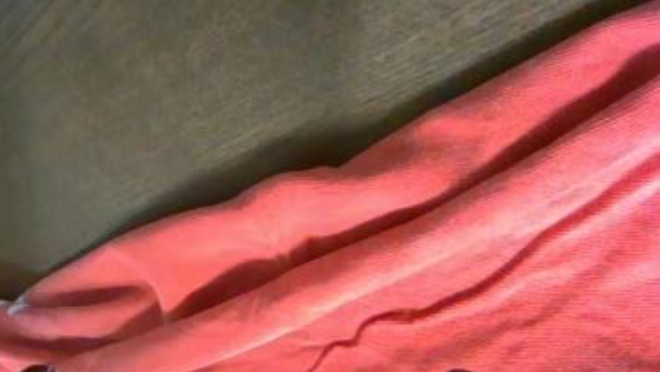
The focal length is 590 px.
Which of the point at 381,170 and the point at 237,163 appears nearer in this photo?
the point at 381,170

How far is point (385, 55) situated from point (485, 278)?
7.0 cm

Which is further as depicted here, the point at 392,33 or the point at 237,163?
the point at 237,163

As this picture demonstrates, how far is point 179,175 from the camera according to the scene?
0.220 meters

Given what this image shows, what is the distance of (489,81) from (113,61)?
0.132 m

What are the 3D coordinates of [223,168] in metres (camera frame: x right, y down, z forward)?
(-0.039, -0.006, 0.209)

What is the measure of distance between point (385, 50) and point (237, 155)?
0.217ft

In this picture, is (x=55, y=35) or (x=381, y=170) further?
(x=55, y=35)

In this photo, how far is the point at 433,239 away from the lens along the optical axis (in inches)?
6.47

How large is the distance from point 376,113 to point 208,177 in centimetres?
7.2

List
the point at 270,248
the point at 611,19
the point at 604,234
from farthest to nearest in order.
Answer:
the point at 270,248 > the point at 604,234 > the point at 611,19

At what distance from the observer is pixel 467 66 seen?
15.9 centimetres

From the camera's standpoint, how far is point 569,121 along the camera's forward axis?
0.479ft

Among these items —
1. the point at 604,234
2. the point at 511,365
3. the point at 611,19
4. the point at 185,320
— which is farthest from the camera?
the point at 185,320

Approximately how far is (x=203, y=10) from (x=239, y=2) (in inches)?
0.56

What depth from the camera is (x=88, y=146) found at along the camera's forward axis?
0.236 metres

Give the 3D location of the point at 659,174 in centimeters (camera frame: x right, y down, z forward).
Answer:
(7.3, -0.3, 14.4)

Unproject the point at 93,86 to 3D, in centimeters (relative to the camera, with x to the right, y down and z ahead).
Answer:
(-9.2, -3.9, 22.0)

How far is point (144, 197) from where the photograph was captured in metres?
0.234

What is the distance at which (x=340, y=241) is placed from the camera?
7.33 inches

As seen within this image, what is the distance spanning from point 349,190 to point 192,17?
76 millimetres

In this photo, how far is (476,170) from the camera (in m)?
0.157

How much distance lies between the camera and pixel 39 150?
0.251m
